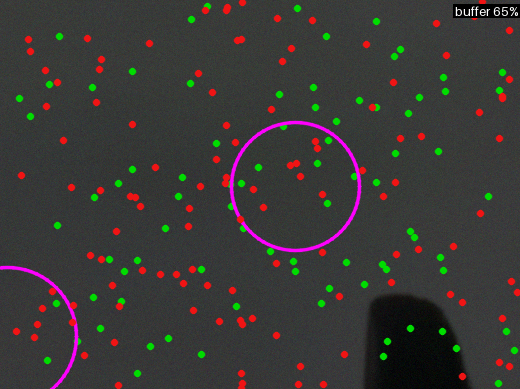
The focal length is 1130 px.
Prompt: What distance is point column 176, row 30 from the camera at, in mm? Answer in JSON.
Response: {"estimate_mm": 536}

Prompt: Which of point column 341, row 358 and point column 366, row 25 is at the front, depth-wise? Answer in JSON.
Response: {"estimate": "point column 341, row 358"}

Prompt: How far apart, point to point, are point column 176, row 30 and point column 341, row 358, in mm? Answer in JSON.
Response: {"estimate_mm": 439}

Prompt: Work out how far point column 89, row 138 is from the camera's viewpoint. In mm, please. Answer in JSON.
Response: {"estimate_mm": 514}

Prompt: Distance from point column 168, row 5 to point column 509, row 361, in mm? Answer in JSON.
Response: {"estimate_mm": 227}

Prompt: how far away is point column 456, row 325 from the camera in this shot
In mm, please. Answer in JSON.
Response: {"estimate_mm": 487}

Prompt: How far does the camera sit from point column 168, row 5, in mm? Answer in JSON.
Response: {"estimate_mm": 542}

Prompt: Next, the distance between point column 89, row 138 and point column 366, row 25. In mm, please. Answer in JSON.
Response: {"estimate_mm": 143}

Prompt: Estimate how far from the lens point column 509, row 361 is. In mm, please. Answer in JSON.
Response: {"estimate_mm": 482}

